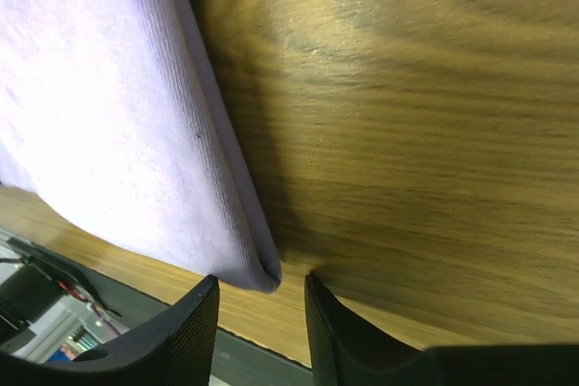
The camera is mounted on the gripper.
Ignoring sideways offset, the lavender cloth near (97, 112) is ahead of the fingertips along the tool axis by 1 in.
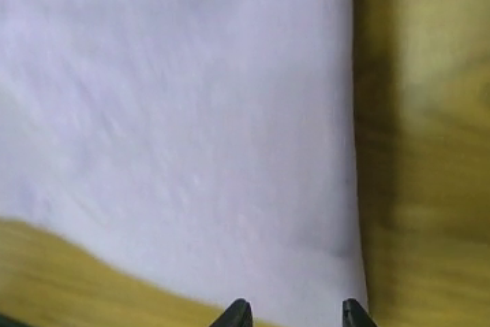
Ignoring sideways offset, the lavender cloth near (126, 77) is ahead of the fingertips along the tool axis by 3 in.
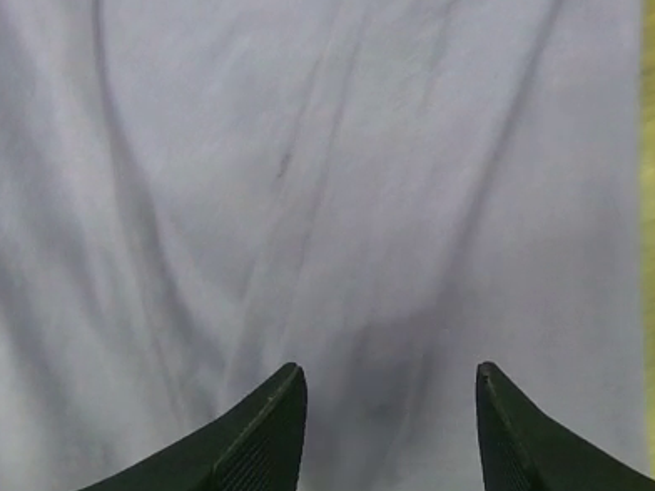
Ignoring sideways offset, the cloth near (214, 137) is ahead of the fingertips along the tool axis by 3 in.
